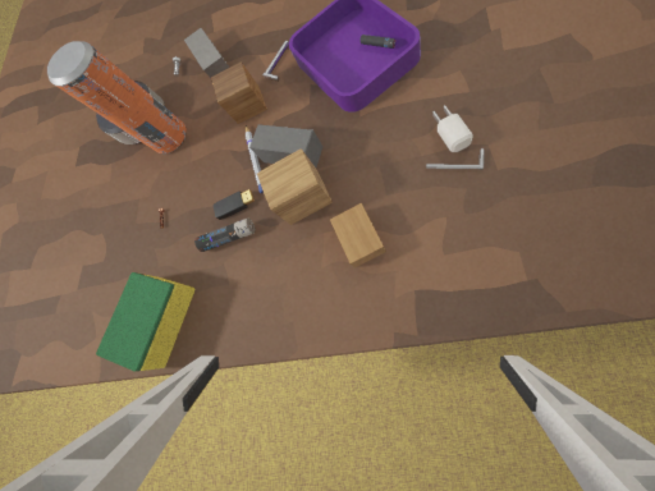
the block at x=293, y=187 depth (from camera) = 309 mm
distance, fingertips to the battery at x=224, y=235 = 286 mm
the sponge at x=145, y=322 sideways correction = left by 213 mm
